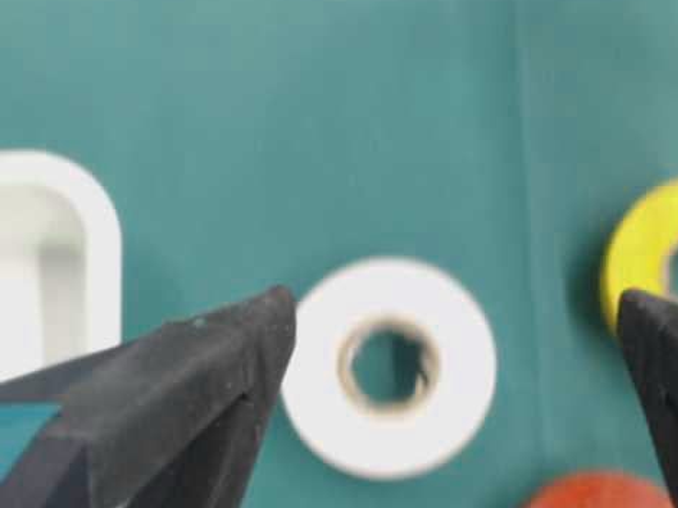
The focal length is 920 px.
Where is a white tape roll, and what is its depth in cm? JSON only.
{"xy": [367, 438], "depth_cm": 32.5}
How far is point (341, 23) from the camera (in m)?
0.37
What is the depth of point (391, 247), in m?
0.35
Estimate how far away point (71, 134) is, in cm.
35.6
